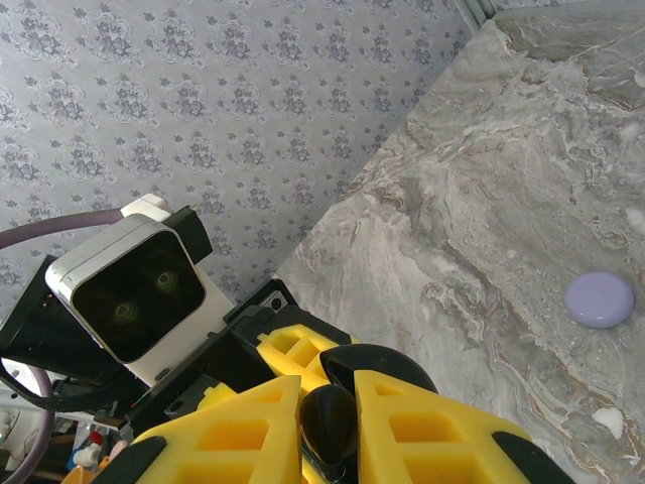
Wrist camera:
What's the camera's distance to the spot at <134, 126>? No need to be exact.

approximately 609 mm

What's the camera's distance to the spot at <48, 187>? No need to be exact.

approximately 600 mm

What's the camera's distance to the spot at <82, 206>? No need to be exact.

approximately 627 mm

